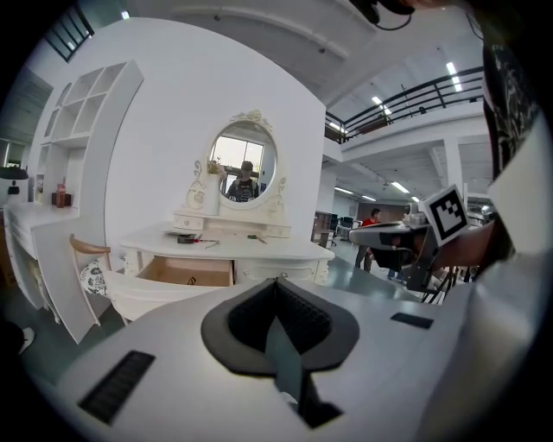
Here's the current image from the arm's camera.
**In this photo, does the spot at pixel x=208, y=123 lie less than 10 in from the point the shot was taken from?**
No

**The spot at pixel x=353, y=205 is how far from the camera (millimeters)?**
It's roughly 5456 mm from the lens.

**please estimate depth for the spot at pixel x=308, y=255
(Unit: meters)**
I'd estimate 0.595 m.

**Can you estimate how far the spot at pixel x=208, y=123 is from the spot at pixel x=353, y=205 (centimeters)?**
The distance is about 624.7 cm.

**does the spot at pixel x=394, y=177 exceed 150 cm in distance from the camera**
Yes

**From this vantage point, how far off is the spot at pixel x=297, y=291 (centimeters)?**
The camera is 8.3 cm from the spot at pixel x=297, y=291.

